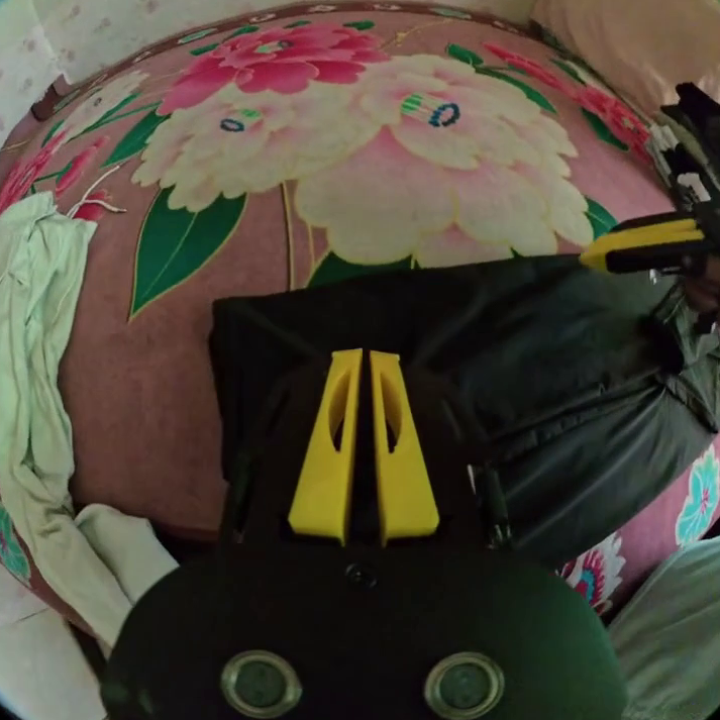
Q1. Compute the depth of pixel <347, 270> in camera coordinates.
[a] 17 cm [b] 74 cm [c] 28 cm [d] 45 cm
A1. c

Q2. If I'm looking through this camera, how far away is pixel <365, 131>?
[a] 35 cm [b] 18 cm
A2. a

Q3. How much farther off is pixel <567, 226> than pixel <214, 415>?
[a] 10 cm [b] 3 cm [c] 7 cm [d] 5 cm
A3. c

